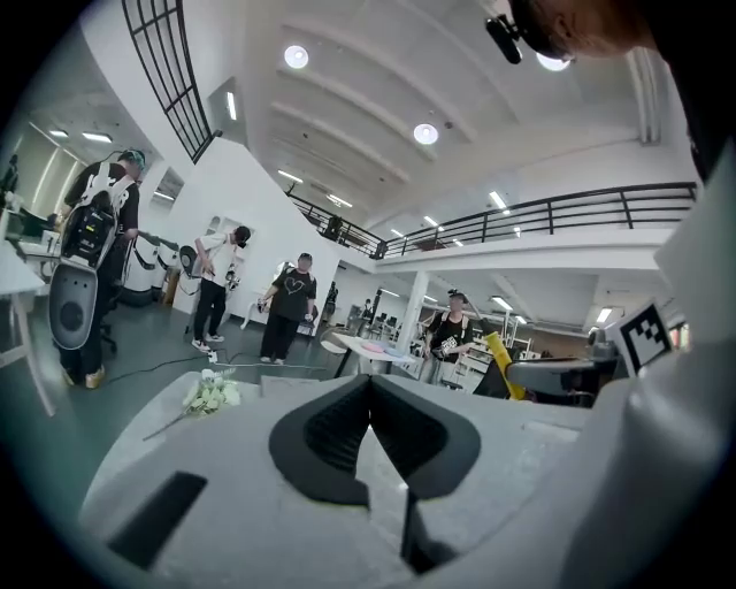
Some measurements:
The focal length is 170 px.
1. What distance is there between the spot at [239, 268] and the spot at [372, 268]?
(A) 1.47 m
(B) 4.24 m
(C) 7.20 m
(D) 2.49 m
B
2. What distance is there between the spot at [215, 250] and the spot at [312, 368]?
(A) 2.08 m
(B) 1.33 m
A
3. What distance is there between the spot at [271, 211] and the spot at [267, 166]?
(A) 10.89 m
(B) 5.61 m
B
